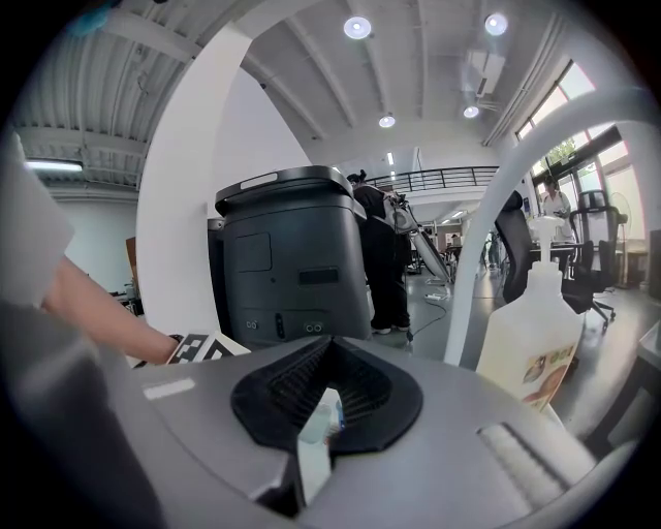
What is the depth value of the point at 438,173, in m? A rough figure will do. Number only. 4.43
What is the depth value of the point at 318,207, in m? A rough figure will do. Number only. 0.46
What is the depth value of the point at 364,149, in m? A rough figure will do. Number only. 4.92
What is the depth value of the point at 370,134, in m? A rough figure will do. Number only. 4.56
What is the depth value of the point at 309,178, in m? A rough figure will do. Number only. 0.40
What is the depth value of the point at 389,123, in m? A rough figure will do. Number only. 3.93
